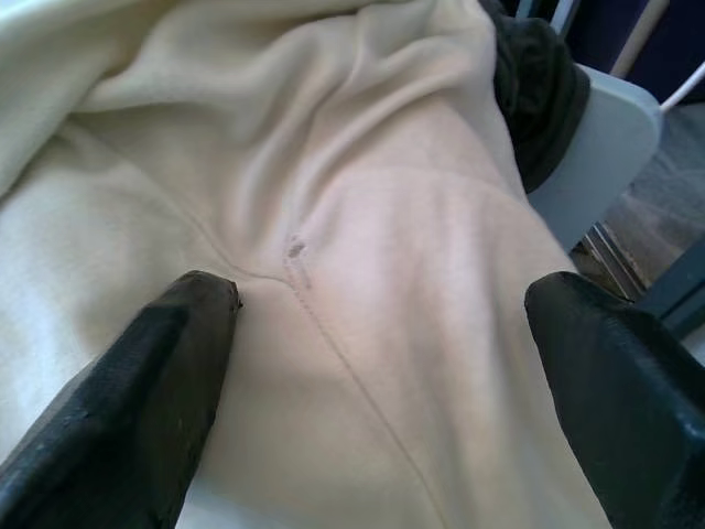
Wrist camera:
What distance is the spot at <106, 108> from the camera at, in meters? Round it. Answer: 0.10 meters
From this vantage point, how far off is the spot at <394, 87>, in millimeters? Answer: 128 millimeters
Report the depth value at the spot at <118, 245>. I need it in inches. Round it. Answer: 4 inches
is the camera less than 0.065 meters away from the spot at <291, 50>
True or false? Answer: false
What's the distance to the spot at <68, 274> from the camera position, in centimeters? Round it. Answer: 9 centimeters
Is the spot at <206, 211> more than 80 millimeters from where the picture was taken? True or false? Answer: true
